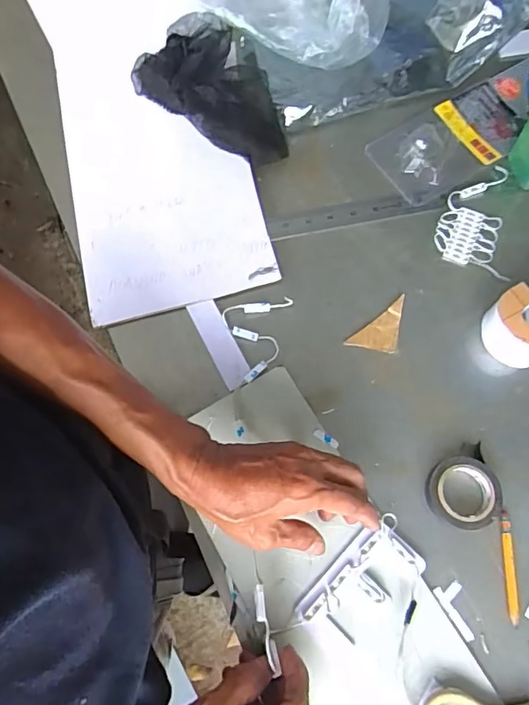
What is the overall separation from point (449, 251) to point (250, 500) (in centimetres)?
34.2

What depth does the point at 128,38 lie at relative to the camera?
0.672 metres

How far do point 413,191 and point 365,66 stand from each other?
0.601 feet

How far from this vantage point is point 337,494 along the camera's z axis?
0.373 m

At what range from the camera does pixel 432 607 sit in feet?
1.389

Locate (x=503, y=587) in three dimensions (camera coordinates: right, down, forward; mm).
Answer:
(203, 199, 428)

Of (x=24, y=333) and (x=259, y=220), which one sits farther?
(x=259, y=220)

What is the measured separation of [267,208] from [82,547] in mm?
405

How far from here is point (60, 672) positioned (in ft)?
0.852

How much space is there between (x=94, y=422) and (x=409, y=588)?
0.291m

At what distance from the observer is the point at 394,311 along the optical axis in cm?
51.5

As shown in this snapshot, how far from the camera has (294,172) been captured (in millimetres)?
579

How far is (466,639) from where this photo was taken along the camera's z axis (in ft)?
1.368

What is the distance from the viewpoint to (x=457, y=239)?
53.7 cm

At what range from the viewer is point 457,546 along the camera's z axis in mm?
437

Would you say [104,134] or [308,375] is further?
[104,134]

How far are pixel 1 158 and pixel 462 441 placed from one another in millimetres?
1646

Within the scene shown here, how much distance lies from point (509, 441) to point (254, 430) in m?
0.237

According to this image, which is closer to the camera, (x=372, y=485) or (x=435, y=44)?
(x=372, y=485)

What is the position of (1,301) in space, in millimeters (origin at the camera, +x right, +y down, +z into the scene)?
(-174, -34, 334)

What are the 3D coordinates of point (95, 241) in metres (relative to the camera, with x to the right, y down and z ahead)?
(-0.184, -0.120, 0.549)

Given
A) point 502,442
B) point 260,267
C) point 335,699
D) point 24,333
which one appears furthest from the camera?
point 260,267

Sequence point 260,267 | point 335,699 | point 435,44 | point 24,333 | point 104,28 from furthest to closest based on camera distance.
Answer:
point 104,28
point 435,44
point 260,267
point 335,699
point 24,333
